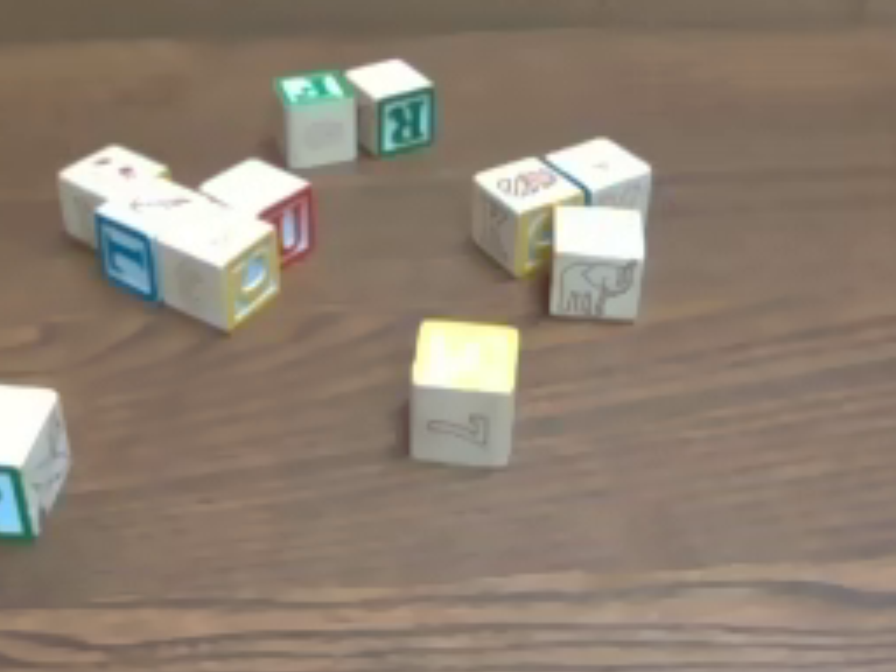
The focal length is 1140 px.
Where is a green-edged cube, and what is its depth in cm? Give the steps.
Position in the image: (313, 96)
Opposite edges: (314, 75), (323, 162)
Size in pixels = sqrt((323 - 314)**2 + (162 - 75)**2) = 87 px
Real size ~ 3.8 cm
Depth = focal length * real size / size in pixels = 1140 * 3.8 / 87 = 49.8 cm
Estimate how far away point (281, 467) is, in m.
0.34
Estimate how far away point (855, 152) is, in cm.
51.0
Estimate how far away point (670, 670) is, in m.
0.28
